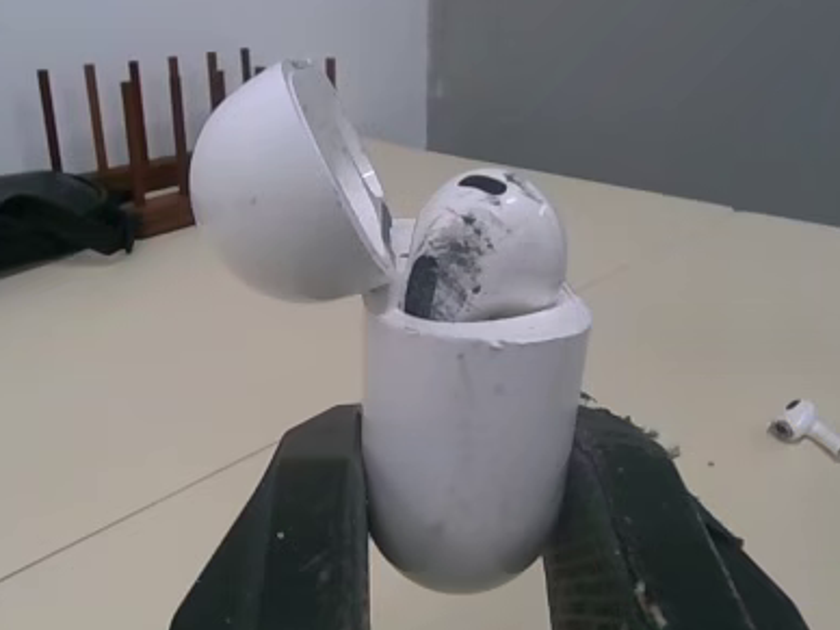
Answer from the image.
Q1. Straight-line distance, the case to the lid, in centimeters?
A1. 3

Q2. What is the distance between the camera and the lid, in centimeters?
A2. 7

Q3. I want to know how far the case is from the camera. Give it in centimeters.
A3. 7

